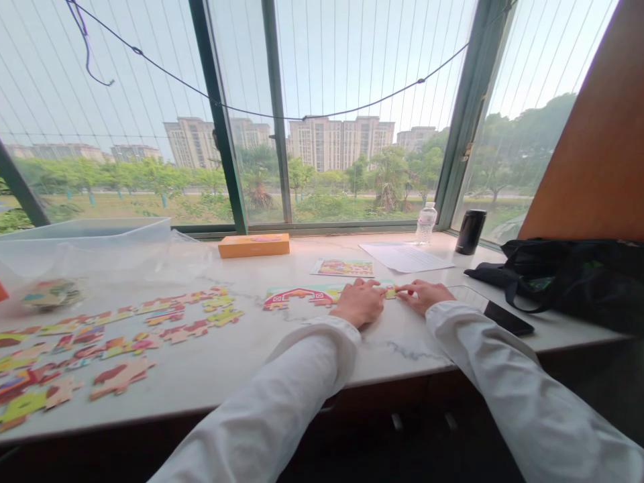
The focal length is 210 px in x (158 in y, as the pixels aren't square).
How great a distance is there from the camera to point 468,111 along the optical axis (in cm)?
79.0

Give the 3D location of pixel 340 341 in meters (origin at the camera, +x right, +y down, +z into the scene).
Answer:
(0.026, 0.185, 0.301)

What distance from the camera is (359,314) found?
360 mm

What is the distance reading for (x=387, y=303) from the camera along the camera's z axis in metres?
0.467

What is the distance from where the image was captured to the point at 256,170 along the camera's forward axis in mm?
6976

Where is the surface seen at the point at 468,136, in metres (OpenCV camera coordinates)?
(0.609, -0.579, 0.829)

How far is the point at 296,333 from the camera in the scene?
1.027ft

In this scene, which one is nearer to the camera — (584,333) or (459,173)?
(584,333)

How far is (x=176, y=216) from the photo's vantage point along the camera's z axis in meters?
5.313

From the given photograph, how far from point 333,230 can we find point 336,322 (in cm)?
76.2

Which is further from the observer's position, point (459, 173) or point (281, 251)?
point (459, 173)

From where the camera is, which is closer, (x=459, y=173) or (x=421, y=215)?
(x=421, y=215)

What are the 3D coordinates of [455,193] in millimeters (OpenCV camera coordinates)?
(640, -306, 969)

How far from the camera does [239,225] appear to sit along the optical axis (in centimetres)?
90.6

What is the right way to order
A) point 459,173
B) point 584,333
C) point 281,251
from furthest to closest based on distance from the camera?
point 459,173 > point 281,251 > point 584,333

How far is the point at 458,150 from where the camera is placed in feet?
2.843

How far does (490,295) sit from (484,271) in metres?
0.107

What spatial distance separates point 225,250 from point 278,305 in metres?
0.367

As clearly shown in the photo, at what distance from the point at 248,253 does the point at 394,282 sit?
18.76 inches

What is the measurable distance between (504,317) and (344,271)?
36.8 centimetres

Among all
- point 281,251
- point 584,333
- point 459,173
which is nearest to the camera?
point 584,333

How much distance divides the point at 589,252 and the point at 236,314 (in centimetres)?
72.8

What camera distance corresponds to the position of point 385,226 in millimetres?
1096
